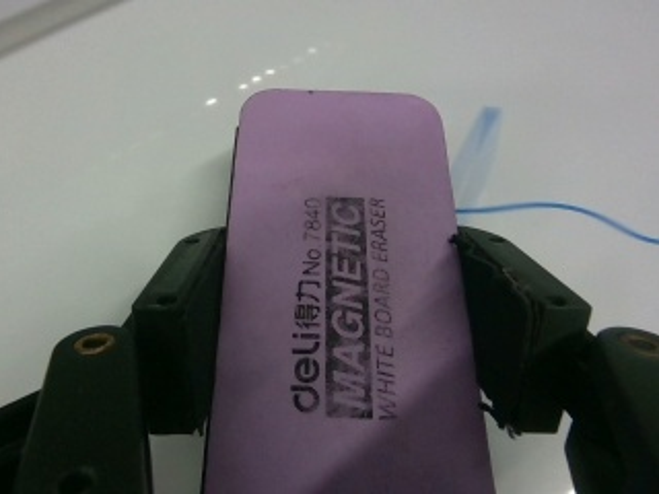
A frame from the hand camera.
> I want to know how far the spot at (x=209, y=324) is from the camera.
7.6 centimetres
> Find the distance between the spot at (x=272, y=204) and the camera.
9.0 centimetres
> Give the pixel coordinates of any blue marker strokes.
(x=581, y=213)
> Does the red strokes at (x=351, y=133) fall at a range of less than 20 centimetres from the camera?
no red strokes in view
